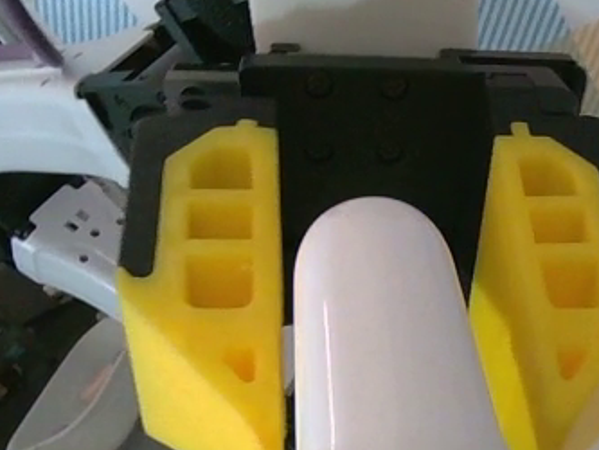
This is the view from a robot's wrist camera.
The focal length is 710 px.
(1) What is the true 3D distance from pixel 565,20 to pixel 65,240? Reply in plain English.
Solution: About 43.7 cm.
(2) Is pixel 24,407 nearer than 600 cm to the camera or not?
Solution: Yes.
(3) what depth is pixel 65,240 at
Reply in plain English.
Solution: Somewhere near 46.6 cm.
